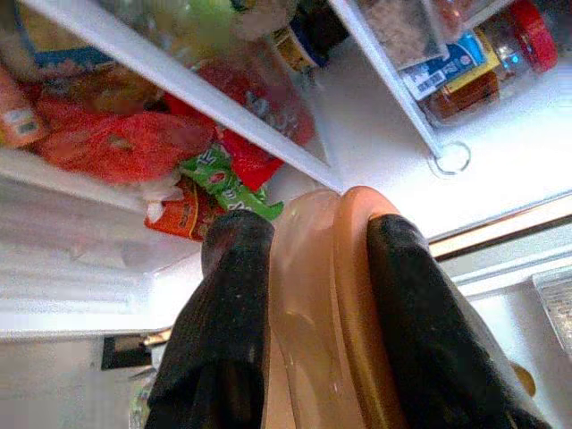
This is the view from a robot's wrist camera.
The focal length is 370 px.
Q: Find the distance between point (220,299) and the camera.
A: about 2.5in
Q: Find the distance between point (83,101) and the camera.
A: about 16.1in
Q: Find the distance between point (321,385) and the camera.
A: about 2.8in
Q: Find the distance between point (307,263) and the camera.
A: about 3.3in
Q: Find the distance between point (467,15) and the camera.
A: about 12.3in
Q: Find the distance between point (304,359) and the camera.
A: about 3.0in
